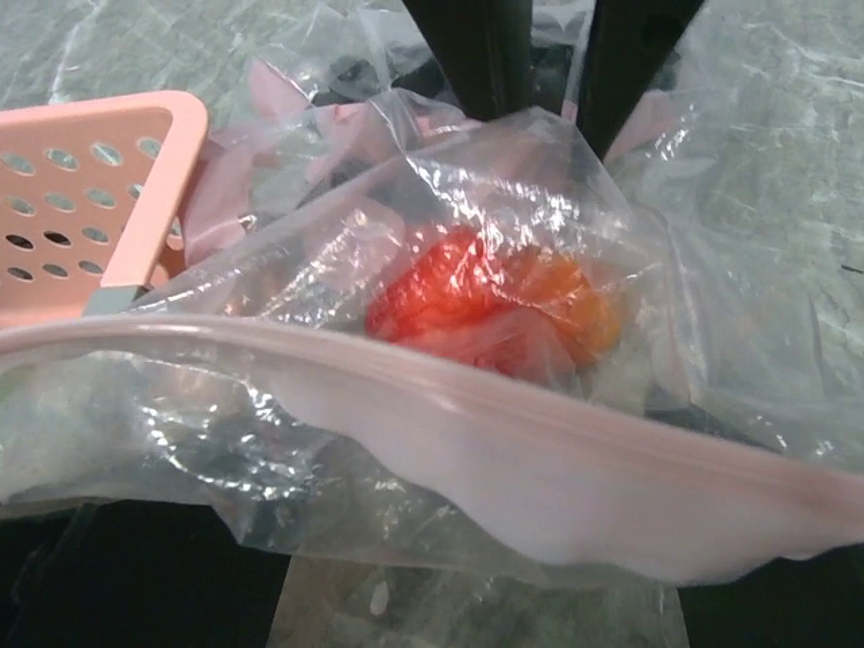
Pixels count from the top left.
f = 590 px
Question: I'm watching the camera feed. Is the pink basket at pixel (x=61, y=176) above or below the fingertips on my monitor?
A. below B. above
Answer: B

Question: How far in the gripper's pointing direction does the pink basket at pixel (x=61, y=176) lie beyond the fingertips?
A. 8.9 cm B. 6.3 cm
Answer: B

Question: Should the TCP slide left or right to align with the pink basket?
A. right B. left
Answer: B

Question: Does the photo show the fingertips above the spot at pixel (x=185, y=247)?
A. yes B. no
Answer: B

